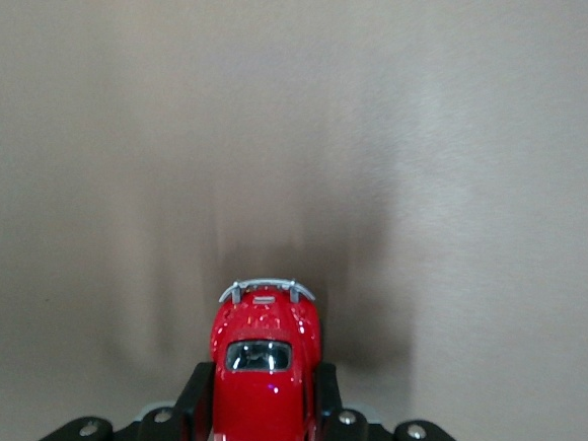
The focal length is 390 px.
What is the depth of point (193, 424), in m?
0.123
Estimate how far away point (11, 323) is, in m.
0.182
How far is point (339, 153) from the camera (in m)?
0.156
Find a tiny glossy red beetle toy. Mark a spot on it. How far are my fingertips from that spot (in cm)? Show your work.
Where the fingertips would meet: pixel (267, 387), depth ≈ 16.4 cm
Tiny glossy red beetle toy: pixel (263, 390), depth ≈ 13.3 cm
Ahead = object depth - fingertip depth = 13.3 - 16.4 = -3.1 cm
Right of the fingertips ≈ 0.0 cm
Down from the fingertips ≈ -1.0 cm
Straight-line distance = √(ahead² + right² + down²) = √((-3.1)² + 0.0² + (-1.0)²) = 3.3 cm
